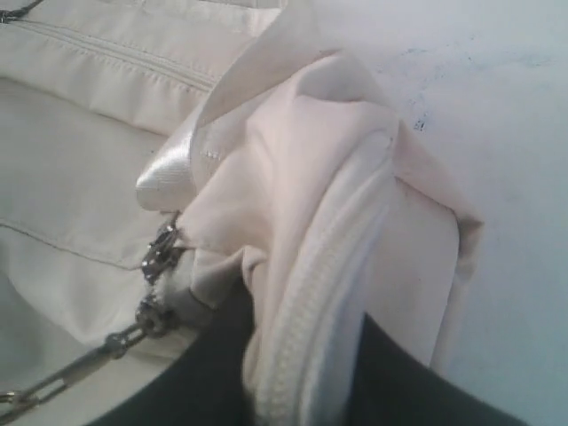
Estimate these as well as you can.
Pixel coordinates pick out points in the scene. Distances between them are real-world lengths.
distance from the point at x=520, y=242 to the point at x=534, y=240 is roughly 0.8 centimetres
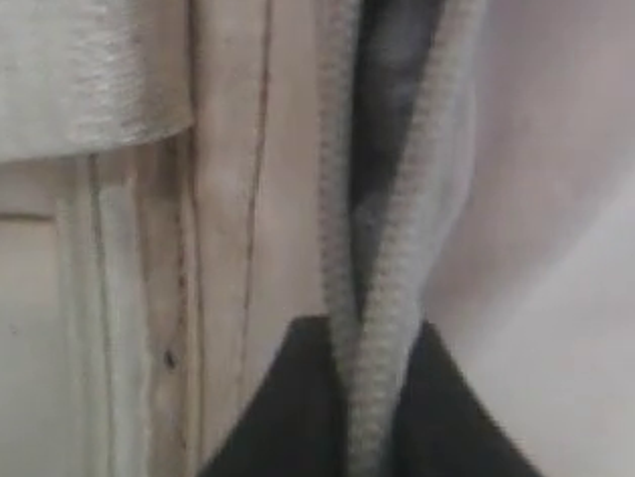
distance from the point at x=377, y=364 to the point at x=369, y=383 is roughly 0.2 centimetres
